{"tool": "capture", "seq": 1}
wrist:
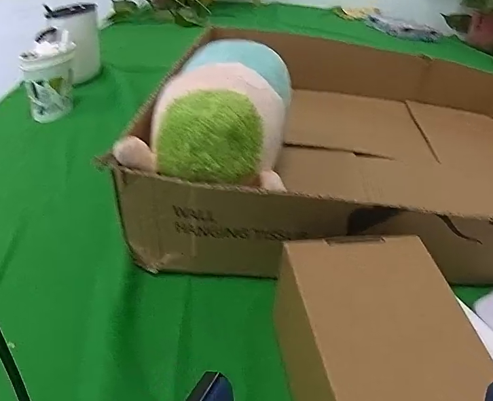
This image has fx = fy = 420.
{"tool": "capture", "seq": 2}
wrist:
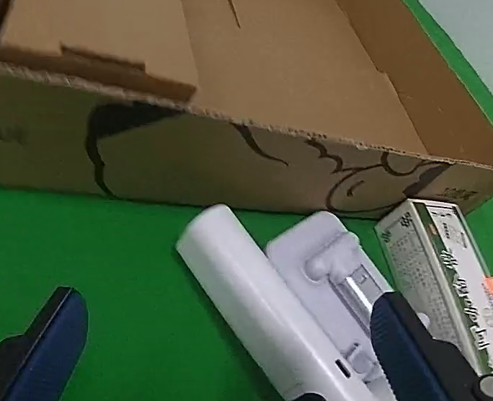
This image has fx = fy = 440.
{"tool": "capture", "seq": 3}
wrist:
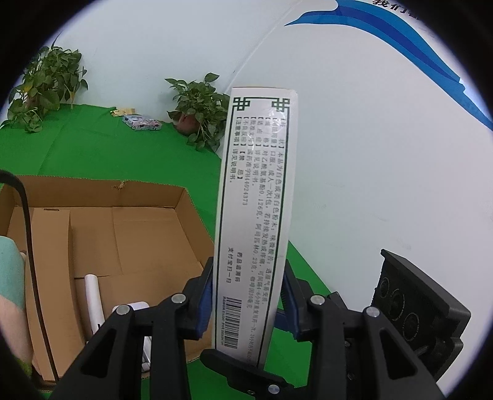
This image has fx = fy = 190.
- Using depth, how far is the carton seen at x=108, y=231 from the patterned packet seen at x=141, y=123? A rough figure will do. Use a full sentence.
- A straight line from the carton seen at x=108, y=231 to the patterned packet seen at x=141, y=123 would be 666 millimetres long.
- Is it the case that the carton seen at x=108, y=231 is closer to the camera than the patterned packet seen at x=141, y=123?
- yes
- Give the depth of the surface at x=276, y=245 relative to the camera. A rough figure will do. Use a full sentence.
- The surface at x=276, y=245 has a depth from the camera of 89 millimetres.
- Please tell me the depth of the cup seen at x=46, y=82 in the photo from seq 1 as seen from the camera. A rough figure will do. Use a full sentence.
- The cup seen at x=46, y=82 in the photo from seq 1 appears at a camera distance of 439 millimetres.
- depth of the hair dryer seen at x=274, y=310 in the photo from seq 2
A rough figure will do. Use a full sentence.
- The camera is separated from the hair dryer seen at x=274, y=310 in the photo from seq 2 by 176 millimetres.
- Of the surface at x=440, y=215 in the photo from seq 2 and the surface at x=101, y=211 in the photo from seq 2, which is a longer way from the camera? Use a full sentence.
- From the camera's viewpoint, the farther of the surface at x=440, y=215 in the photo from seq 2 and the surface at x=101, y=211 in the photo from seq 2 is the surface at x=440, y=215 in the photo from seq 2.
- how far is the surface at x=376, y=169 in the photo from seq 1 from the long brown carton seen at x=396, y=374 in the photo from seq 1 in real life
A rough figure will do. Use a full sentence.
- From the long brown carton seen at x=396, y=374 in the photo from seq 1 to the surface at x=376, y=169 in the photo from seq 1 it is 269 millimetres.
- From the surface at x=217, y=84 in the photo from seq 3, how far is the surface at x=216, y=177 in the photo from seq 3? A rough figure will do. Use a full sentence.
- A string stretched from the surface at x=217, y=84 in the photo from seq 3 to the surface at x=216, y=177 in the photo from seq 3 would measure 719 millimetres.
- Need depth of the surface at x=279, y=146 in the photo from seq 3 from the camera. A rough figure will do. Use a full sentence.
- The camera's distance to the surface at x=279, y=146 in the photo from seq 3 comes out to 85 millimetres.
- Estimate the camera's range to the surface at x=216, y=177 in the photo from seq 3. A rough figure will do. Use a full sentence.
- Along the camera's viewing axis, the surface at x=216, y=177 in the photo from seq 3 is 798 millimetres out.
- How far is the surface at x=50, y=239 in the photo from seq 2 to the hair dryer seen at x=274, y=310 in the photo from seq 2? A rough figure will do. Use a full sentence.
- The hair dryer seen at x=274, y=310 in the photo from seq 2 lies at a distance from the surface at x=50, y=239 in the photo from seq 2 of about 99 millimetres.
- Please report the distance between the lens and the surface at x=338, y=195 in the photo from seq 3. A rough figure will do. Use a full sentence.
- From where the picture was taken, the surface at x=338, y=195 in the photo from seq 3 is about 620 millimetres away.
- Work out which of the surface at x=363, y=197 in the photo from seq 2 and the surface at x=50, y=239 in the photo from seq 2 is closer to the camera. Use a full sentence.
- From the camera's viewpoint, the closer of the surface at x=363, y=197 in the photo from seq 2 and the surface at x=50, y=239 in the photo from seq 2 is the surface at x=50, y=239 in the photo from seq 2.
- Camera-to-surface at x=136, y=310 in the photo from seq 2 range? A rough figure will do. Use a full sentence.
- The surface at x=136, y=310 in the photo from seq 2 has a depth from the camera of 180 millimetres.
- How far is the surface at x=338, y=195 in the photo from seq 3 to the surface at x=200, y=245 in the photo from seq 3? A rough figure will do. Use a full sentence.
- Measured in 3D, the distance from the surface at x=338, y=195 in the photo from seq 3 to the surface at x=200, y=245 in the photo from seq 3 is 495 millimetres.
